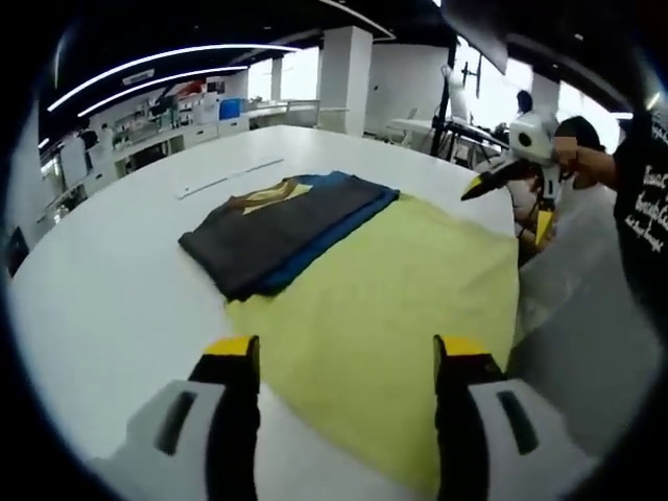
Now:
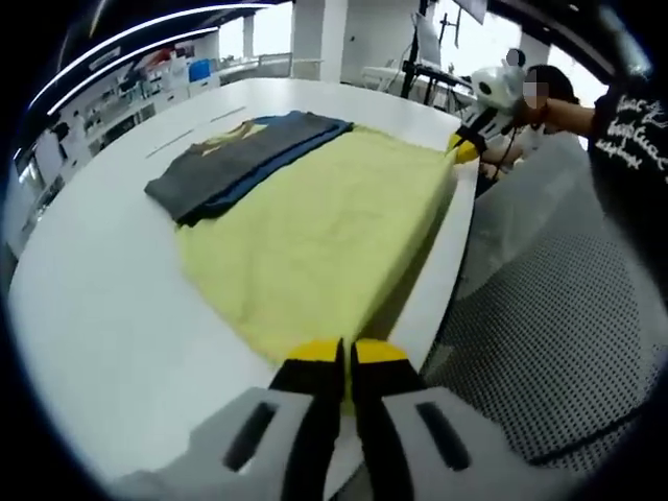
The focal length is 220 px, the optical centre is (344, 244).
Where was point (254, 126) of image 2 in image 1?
[297, 186]
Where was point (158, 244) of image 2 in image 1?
[201, 314]
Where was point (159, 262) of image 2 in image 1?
[204, 336]
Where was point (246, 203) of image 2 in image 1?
[305, 282]
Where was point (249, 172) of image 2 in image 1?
[305, 247]
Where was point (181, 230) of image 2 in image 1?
[231, 305]
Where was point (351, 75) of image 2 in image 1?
[374, 126]
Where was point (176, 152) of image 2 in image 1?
[214, 203]
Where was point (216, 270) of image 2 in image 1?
[279, 359]
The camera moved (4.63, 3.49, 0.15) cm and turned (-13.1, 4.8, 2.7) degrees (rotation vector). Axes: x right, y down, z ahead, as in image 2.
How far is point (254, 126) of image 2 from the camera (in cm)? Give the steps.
In image 1: (297, 186)
Lens distortion: too large to triangulate
Depth ≈ 34.9 cm
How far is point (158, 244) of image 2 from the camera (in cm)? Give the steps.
In image 1: (201, 314)
Lens distortion: too large to triangulate
Depth ≈ 17.1 cm
